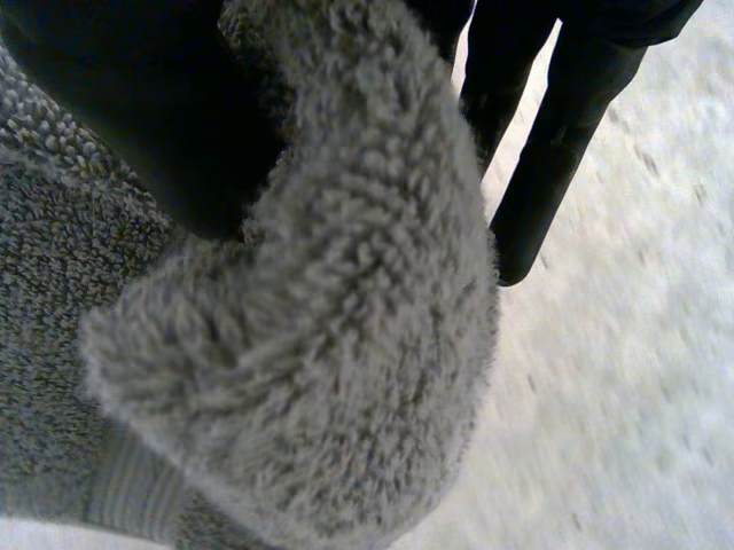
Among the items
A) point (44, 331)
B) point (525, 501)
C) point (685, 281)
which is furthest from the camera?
point (685, 281)

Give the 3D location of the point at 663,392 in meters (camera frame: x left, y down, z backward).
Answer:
(-0.322, 0.130, -0.479)

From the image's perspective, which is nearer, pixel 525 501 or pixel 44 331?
pixel 44 331

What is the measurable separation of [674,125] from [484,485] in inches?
21.10

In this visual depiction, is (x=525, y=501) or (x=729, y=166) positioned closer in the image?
(x=525, y=501)

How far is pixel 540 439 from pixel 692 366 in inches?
7.75

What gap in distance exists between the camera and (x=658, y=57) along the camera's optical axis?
64.7cm

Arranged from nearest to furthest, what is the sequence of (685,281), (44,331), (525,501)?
(44,331), (525,501), (685,281)

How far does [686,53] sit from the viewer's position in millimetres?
656

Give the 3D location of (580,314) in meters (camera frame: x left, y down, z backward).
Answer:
(-0.243, 0.048, -0.503)

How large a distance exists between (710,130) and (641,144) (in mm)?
110

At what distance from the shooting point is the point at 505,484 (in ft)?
1.436

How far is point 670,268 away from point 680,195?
108 mm

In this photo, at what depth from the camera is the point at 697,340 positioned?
502 mm

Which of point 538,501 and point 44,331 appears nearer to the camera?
point 44,331

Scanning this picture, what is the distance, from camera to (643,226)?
1.799ft

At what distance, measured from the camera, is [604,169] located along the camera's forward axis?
1.881 feet

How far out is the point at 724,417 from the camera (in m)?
0.474

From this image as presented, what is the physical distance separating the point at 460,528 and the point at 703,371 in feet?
1.044

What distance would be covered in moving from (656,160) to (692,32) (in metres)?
0.255

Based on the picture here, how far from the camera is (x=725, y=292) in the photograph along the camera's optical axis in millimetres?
524

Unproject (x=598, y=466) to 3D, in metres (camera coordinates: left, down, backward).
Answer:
(-0.236, 0.196, -0.449)

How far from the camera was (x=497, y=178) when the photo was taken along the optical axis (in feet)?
1.812
